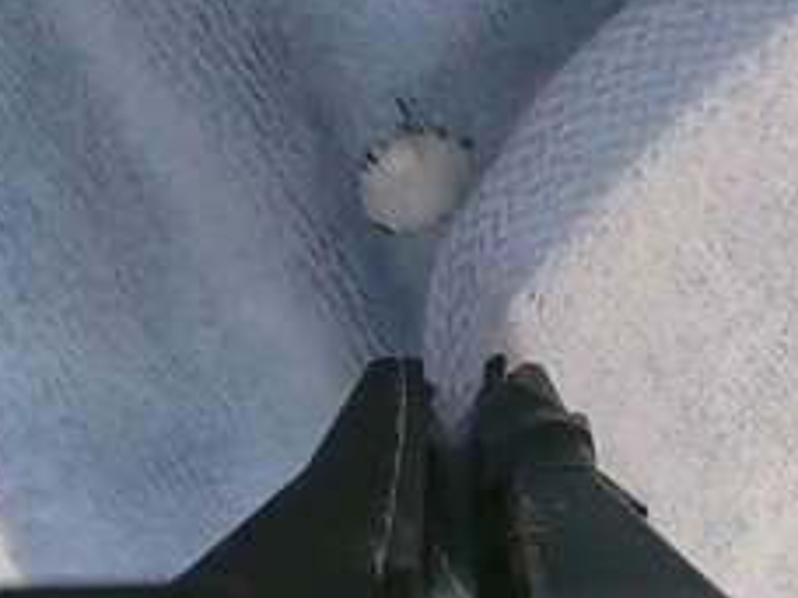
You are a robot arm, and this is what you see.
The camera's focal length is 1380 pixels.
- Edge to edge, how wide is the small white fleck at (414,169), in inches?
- 0.5 inches
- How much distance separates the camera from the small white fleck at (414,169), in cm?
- Estimated at 17.0 centimetres.
